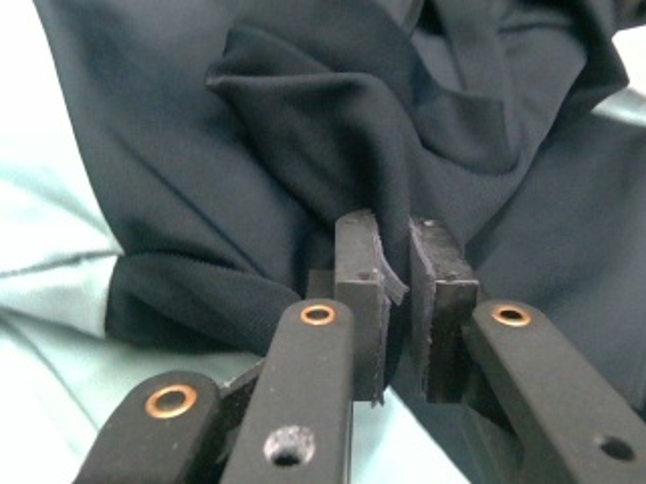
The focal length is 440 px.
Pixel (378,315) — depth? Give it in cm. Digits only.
7.8
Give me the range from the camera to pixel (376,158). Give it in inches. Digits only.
4.0
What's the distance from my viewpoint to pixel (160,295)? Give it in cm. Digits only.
9.7
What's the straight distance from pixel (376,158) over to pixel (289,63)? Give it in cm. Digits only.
3.2
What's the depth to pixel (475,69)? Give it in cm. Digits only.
17.2
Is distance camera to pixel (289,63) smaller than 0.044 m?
no
